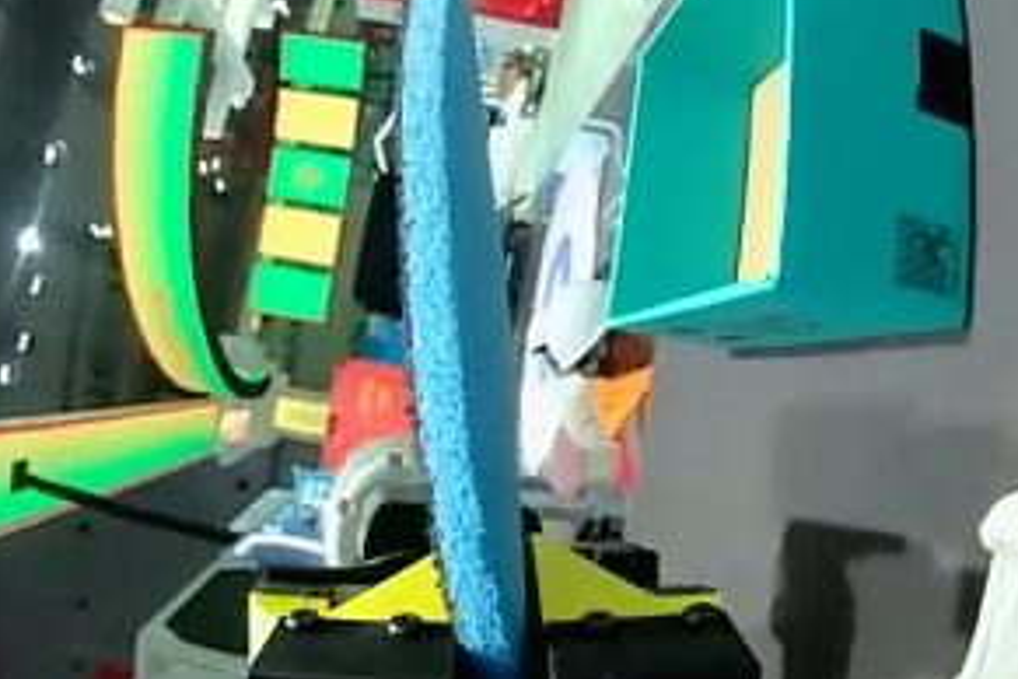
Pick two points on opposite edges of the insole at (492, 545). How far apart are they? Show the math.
True size ≈ 1.1 cm
Endpoints: (439, 551), (526, 542)
Size in the image = sqrt((526 - 439)^2 + (551 - 542)^2) = 87 px
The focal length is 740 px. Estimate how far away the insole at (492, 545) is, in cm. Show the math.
Depth = focal length * true size / size in the image = 740 * 1.1 / 87 = 9.4 cm
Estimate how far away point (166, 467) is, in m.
8.323
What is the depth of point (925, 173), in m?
0.384
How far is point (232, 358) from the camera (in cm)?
888.8
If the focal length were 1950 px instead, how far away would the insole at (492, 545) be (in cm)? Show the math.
Depth = focal length * true size / size in the image = 1950 * 1.1 / 87 = 24.7 cm
